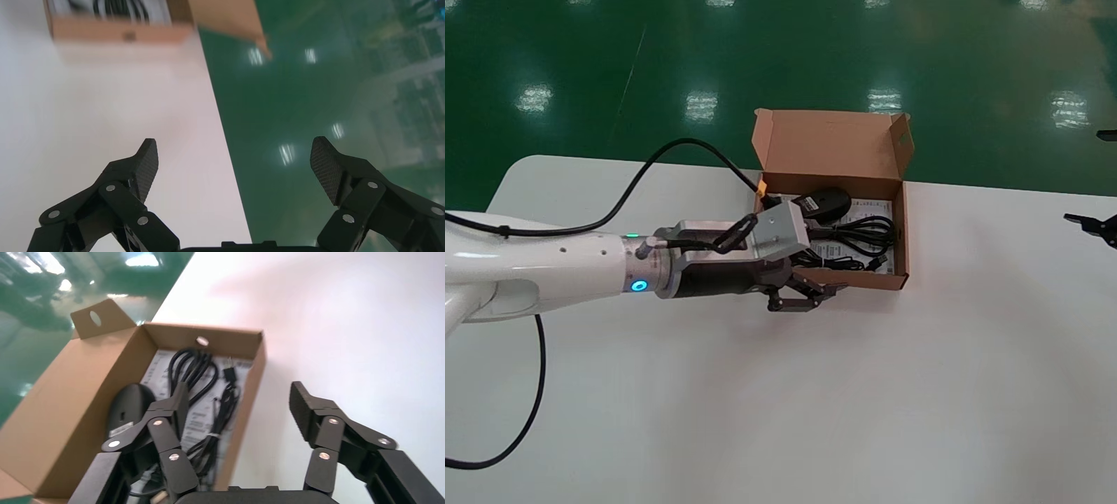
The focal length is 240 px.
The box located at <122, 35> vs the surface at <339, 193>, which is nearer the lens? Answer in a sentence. It's the surface at <339, 193>.
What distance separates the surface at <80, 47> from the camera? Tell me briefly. Looks like 31.5 cm.
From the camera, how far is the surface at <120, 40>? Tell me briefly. Roughly 33.3 cm from the viewpoint.
